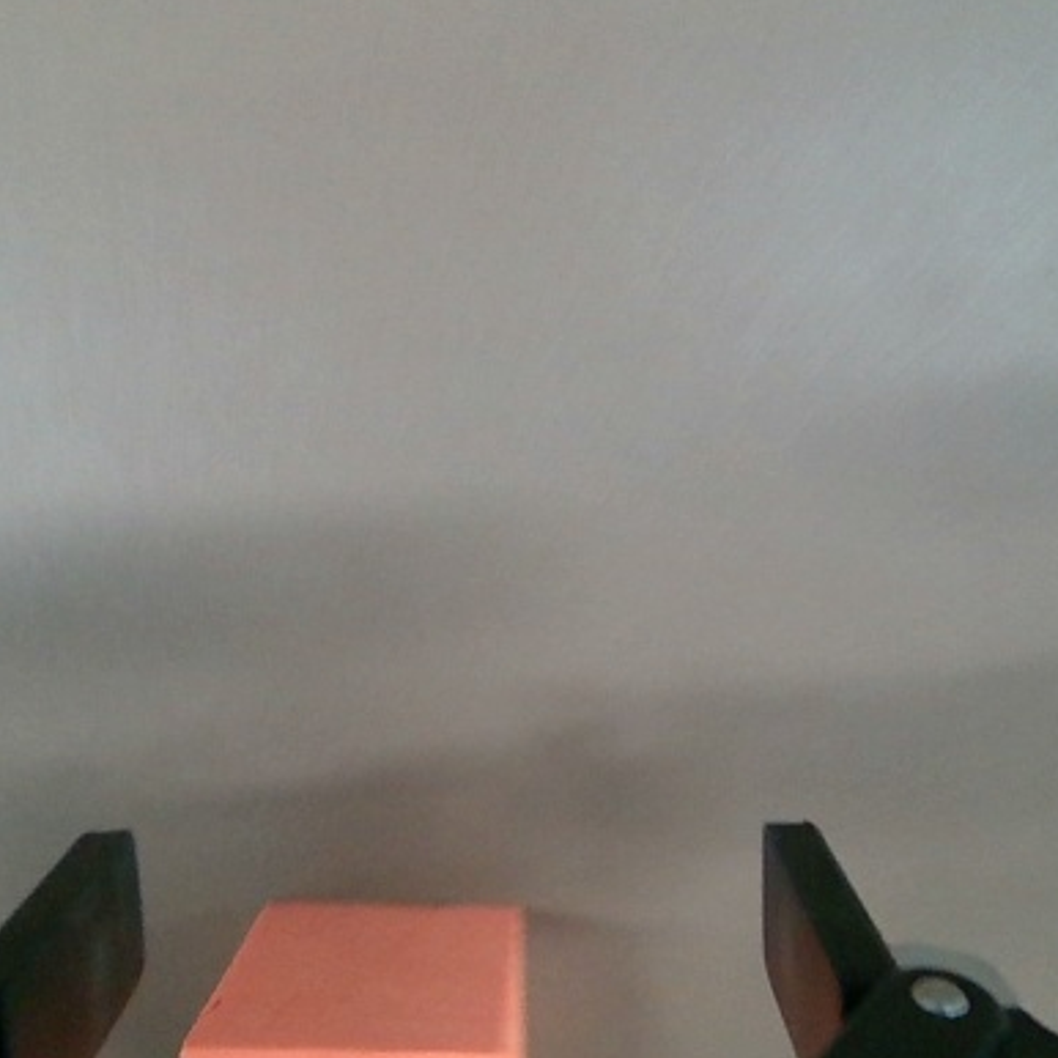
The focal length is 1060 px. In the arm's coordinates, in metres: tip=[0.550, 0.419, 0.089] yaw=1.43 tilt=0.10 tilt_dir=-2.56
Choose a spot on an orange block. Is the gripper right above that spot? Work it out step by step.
Orange block: at (349, 1004)
Spot straight below the gripper: (502, 690)
Gap right in the picture ≈ -0.027 m
Gap up in the picture ≈ -0.051 m
Picture right, in the arm's axes = (cos(yaw), sin(yaw)) = (cos(1.43), sin(1.43)) = (0.140, 0.990)
Picture up, in the arm's axes = (-sin(yaw), cos(yaw)) = (-0.990, 0.140)
Move = gap right · picture right + gap up · picture up = -0.027 · (0.140, 0.990) + (-0.051) · (-0.990, 0.140) = (0.047, -0.034) m
Goal = tip + move = (0.550, 0.419) + (0.047, -0.034) = (0.597, 0.385) m
Length of the move = √(0.047² + (-0.034)²) = 0.058 m
Lined up (within 0.02 m)? 0.058 ≥ 0.02, so no
